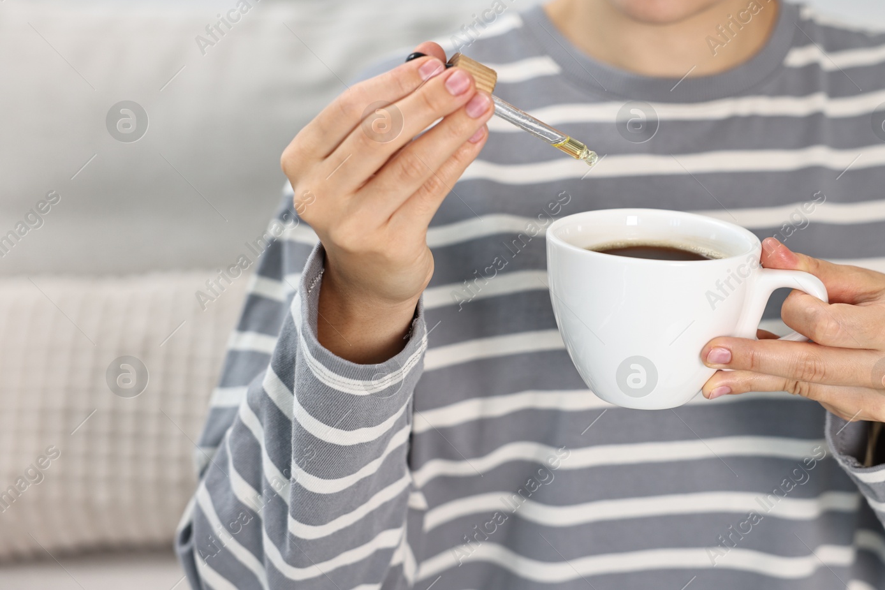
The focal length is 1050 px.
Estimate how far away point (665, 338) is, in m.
0.468
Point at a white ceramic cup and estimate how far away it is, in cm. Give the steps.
Pixel: (656, 299)
Edge pixels: (554, 312), (821, 283)
Size in pixels = sqrt((821 - 554)^2 + (312 - 283)^2) = 269 px
Real size ≈ 12.2 cm
Depth = focal length * real size / size in pixels = 1050 * 12.2 / 269 = 47.6 cm
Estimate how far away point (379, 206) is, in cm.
46.1
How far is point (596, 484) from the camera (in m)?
0.676
